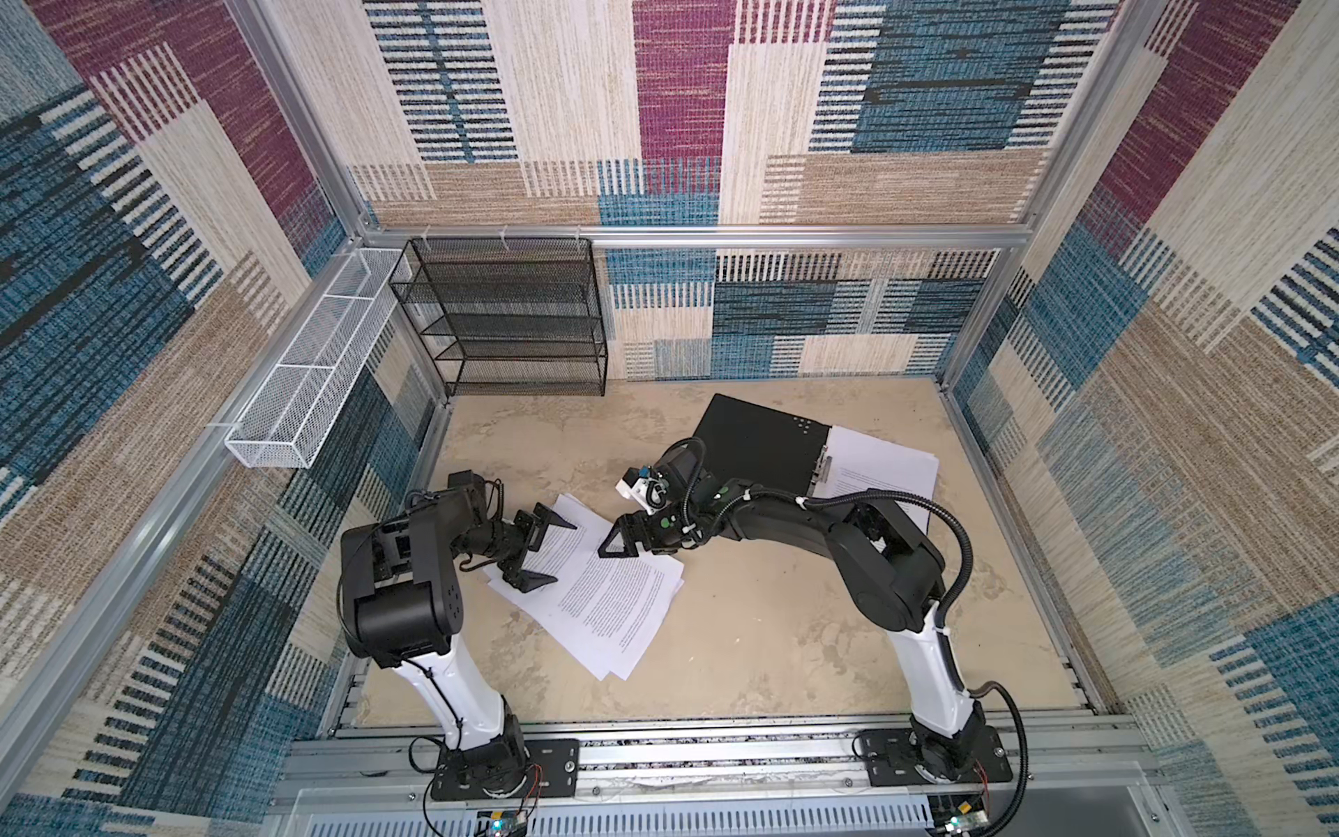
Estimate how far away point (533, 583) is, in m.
0.873
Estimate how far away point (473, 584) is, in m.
0.913
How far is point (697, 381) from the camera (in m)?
1.260
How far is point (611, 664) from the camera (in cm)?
85.0
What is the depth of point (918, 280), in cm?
107.8
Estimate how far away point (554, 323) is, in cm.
114.8
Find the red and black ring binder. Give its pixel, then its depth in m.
(773, 449), 1.114 m
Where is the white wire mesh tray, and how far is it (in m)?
(367, 288), 0.916 m
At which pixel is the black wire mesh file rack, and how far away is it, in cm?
(501, 317), 112.9 cm
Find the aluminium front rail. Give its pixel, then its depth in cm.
(367, 769), 76.6 cm
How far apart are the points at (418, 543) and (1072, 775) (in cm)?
91.5
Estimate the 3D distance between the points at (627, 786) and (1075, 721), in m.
0.686
